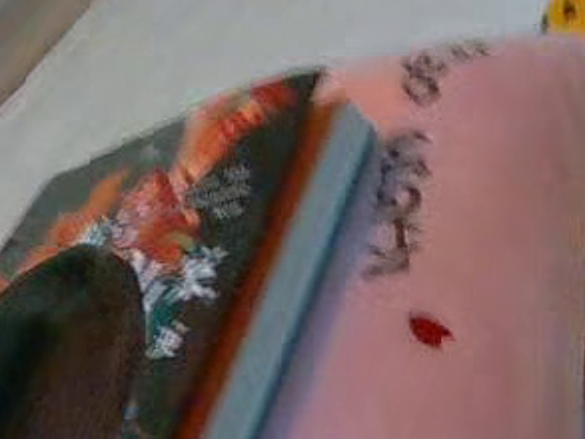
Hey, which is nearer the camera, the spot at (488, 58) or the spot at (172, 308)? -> the spot at (172, 308)
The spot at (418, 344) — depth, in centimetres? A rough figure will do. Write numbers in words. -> twenty centimetres
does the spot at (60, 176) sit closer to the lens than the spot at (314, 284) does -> no
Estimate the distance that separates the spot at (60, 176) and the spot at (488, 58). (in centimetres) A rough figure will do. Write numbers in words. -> seventeen centimetres
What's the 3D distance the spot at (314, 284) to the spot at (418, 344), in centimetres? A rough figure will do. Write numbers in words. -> three centimetres
